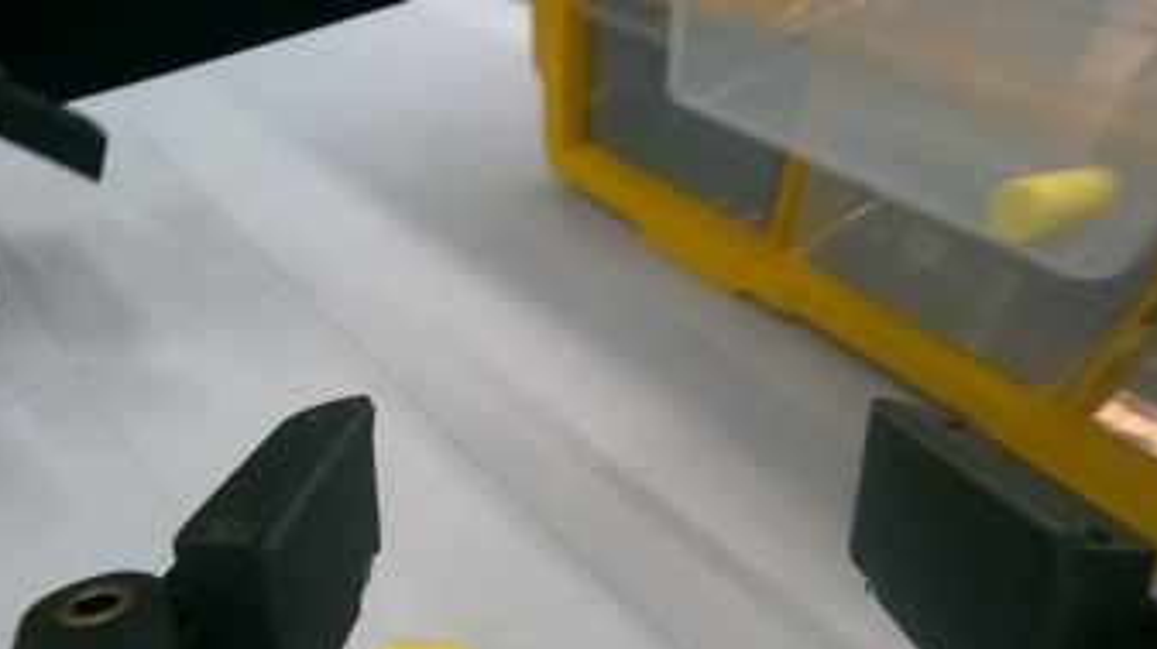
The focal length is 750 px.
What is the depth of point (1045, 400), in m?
0.251
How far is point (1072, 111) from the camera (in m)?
0.134
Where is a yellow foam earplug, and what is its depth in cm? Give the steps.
Position in the image: (1041, 204)
Opposite edges: (1047, 174), (1060, 228)
Apparent span = √((1060 - 1047)² + (228 - 174)²) = 56 px
Physical span ≈ 1.1 cm
Depth = focal length × physical span / apparent span = 750 × 1.1 / 56 = 14.7 cm
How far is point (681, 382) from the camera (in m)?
0.296
